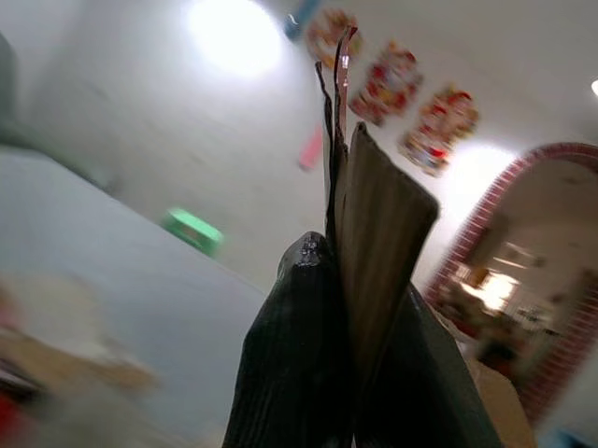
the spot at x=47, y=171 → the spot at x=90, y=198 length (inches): 4.5
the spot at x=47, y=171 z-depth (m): 0.830
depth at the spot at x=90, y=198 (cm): 82.8
